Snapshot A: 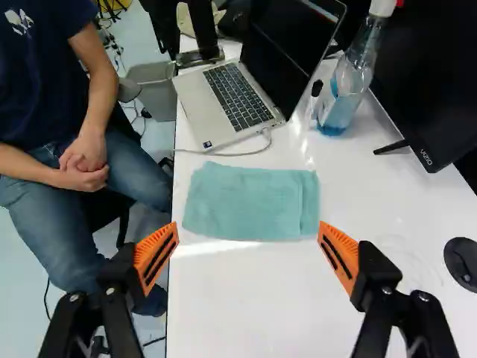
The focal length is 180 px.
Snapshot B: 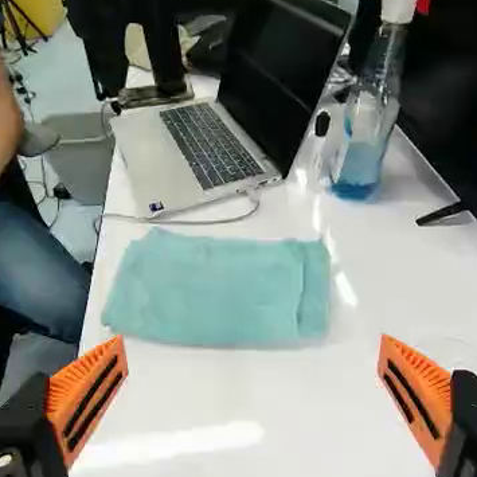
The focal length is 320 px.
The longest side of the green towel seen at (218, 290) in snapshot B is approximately 24.3 cm.
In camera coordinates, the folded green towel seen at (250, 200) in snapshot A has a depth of 32.9 cm.
